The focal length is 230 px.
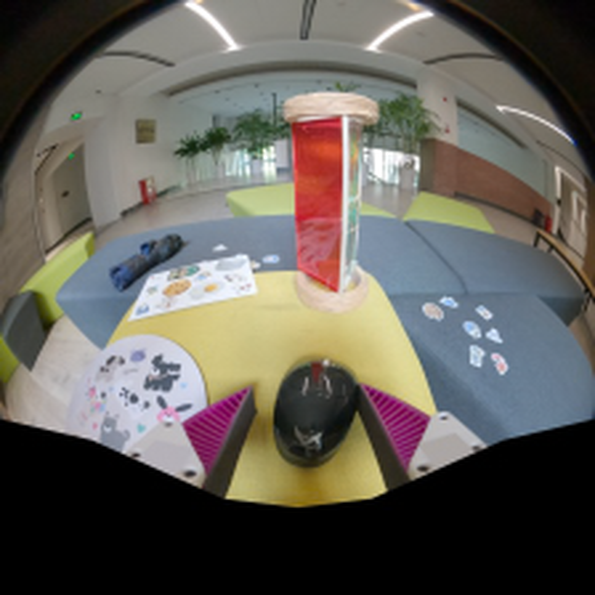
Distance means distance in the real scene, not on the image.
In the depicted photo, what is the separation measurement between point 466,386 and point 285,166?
5.677m

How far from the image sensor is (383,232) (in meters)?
0.668

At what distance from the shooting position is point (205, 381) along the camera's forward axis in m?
0.213

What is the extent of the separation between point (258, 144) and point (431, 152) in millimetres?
4050

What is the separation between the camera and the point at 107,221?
336.4 cm

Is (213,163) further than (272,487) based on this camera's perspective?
Yes

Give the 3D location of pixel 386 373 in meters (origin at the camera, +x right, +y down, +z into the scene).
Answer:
(0.091, 0.079, 0.218)

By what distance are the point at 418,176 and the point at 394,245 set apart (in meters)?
4.759

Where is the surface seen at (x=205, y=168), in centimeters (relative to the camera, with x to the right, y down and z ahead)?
(-244.0, -339.9, 513.2)

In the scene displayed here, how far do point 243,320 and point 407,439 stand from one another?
0.242 metres

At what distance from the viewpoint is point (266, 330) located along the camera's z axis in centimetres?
27.2

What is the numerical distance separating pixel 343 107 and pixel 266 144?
6.002 metres

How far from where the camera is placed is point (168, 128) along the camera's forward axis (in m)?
4.094

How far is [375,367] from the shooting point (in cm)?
22.4

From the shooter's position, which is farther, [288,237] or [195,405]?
[288,237]

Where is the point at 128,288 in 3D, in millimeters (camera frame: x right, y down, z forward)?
(-422, -22, 466)

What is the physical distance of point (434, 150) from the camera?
3217 millimetres

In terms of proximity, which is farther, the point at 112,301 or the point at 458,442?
the point at 112,301

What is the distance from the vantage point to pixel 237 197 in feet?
3.701

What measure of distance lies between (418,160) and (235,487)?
5.258 m

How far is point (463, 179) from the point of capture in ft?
12.503

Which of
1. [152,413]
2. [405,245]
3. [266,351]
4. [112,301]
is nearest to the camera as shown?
[152,413]

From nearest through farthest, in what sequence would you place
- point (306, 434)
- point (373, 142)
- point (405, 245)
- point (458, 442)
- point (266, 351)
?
point (458, 442)
point (306, 434)
point (266, 351)
point (405, 245)
point (373, 142)
